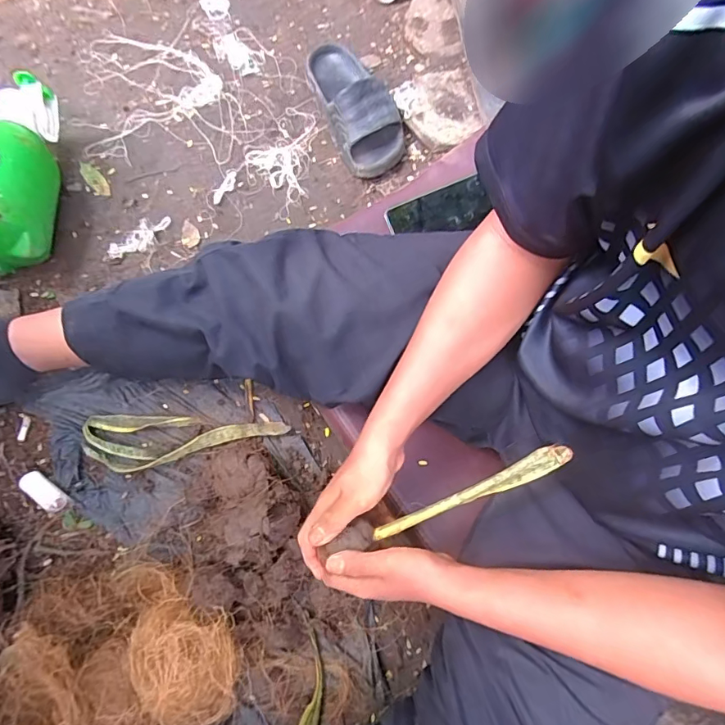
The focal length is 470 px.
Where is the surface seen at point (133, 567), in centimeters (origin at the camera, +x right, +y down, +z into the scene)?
(-27.0, 24.3, 53.4)

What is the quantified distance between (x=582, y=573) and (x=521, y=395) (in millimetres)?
173

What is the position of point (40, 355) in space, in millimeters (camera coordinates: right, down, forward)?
(-404, -7, 587)

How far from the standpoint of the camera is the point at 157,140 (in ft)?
2.663

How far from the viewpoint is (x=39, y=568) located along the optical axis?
1.769 feet

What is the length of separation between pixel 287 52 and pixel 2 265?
1.962 ft

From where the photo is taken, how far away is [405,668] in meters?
0.545

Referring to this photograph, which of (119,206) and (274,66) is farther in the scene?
(274,66)

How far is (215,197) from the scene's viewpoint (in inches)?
30.61

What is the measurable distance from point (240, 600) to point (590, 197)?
1.746 ft

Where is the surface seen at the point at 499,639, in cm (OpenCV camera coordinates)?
(12.3, 24.9, 40.2)

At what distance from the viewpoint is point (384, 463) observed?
0.447 meters

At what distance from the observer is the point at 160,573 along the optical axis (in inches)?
20.78

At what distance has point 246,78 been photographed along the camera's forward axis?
853 mm

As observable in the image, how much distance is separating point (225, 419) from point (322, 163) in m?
0.457

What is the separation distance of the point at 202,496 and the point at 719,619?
0.533 metres

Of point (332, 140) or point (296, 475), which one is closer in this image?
point (296, 475)

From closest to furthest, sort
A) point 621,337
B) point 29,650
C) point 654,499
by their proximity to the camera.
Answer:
1. point 654,499
2. point 621,337
3. point 29,650

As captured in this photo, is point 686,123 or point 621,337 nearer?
point 686,123

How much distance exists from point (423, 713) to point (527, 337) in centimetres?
36.0

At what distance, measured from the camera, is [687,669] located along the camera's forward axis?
1.002 ft

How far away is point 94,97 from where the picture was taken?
850mm

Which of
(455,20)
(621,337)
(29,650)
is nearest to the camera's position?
(621,337)
